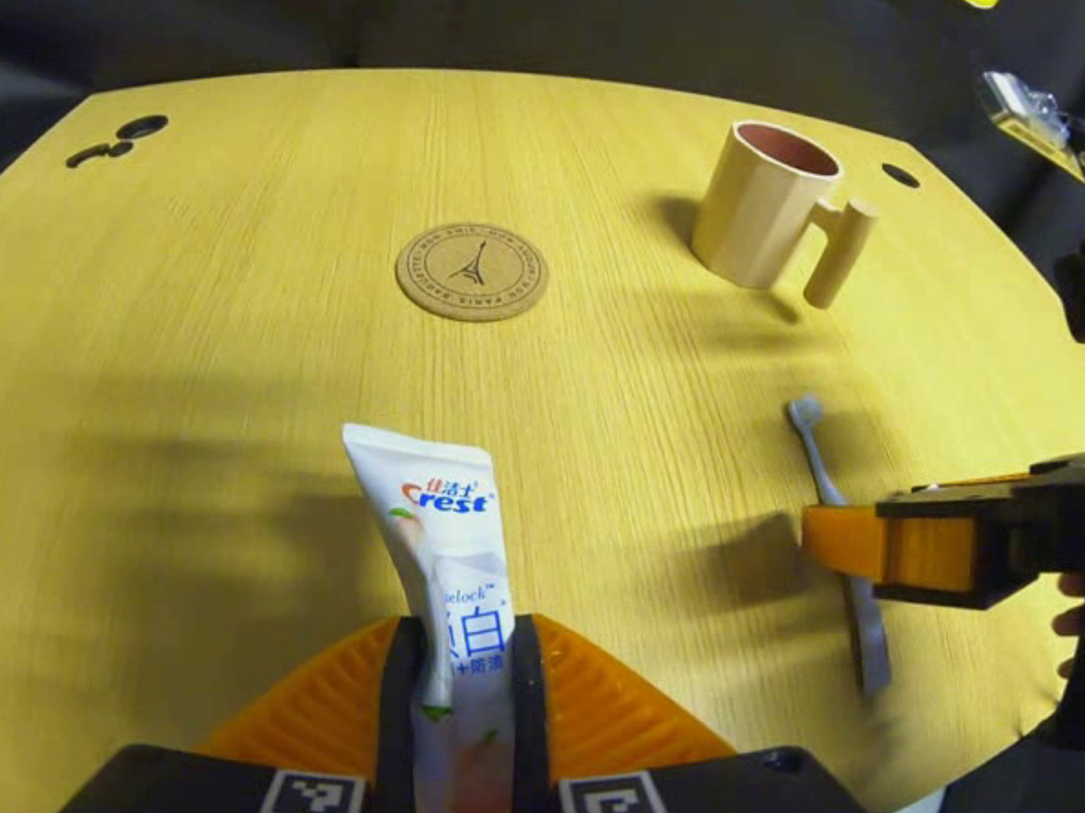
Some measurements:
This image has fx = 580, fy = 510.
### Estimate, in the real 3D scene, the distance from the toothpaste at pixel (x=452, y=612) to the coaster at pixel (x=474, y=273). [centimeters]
I get 25.3 cm.

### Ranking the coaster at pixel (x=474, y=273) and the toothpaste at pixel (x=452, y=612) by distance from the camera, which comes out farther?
The farther one is the coaster.

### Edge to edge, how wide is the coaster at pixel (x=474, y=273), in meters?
It measures about 0.090 m.

